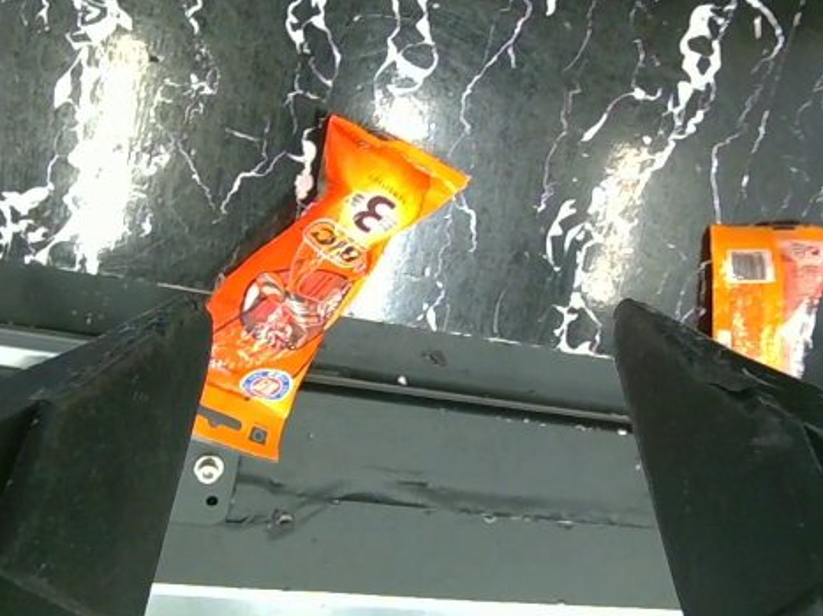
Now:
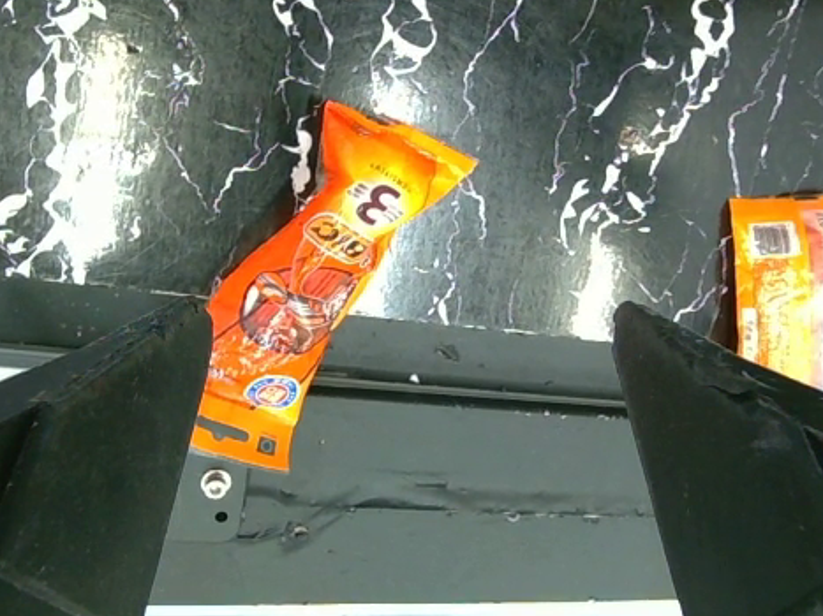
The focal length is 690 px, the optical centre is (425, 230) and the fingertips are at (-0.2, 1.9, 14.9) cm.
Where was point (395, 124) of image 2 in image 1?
[394, 139]
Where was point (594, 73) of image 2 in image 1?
[585, 100]
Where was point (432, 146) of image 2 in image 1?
[428, 162]
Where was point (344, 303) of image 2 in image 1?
[338, 305]
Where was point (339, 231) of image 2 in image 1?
[336, 237]
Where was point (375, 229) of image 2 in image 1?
[370, 236]
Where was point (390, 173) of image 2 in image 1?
[386, 185]
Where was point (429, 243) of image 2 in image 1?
[421, 253]
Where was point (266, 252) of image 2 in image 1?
[268, 253]
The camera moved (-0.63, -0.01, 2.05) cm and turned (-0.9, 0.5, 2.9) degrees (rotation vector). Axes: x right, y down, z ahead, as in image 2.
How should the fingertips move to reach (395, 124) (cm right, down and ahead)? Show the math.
Same point in image 1: (394, 139)
Lens distortion: small
With the camera's turn undone = (394, 139) rotated by (0.9, -0.5, -2.9) degrees = (383, 130)
Disparity in x = 383 − 395 = -12 px
Pixels from centre = 383 − 425 = -42 px
Depth = (focal length × move right − pixels from centre × move ahead) / disparity = (690 × (-0.63) − (-42) × 2.05) / (-12) = (-434.7 − (-86.1)) / (-12) = -348.6 / (-12) = 29.1 cm
Right of the camera = (x − centre x) × depth / focal length = (395 − 425) × 29.1 / 690 = -1.3 cm
Down from the camera = (y − centre y) × depth / focal length = (124 − 230) × 29.1 / 690 = -4.5 cm
Offset = (right, down, depth) − fingertips = (-1.3, -4.5, 29.1) − (-0.2, 1.9, 14.9) = (-1.1, -6.4, 14.2) cm
Would closing now pinch that exact spot? no
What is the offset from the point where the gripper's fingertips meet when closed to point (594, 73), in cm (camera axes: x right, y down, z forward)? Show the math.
Same point in image 1: (585, 100)
Lens distortion: small
With the camera's turn undone = (585, 100) rotated by (0.9, -0.5, -2.9) degrees = (572, 81)
Disparity in x = 572 − 594 = -22 px
Pixels from centre = 572 − 425 = 147 px
Depth = (focal length × move right − pixels from centre × move ahead) / disparity = (690 × (-0.63) − 147 × 2.05) / (-22) = (-434.7 − 301.35) / (-22) = -736.05 / (-22) = 33.5 cm
Right of the camera = (x − centre x) × depth / focal length = (594 − 425) × 33.5 / 690 = 8.2 cm
Down from the camera = (y − centre y) × depth / focal length = (73 − 230) × 33.5 / 690 = -7.6 cm
Offset = (right, down, depth) − fingertips = (8.2, -7.6, 33.5) − (-0.2, 1.9, 14.9) = (8.4, -9.5, 18.6) cm
Would closing now pinch that exact spot? no
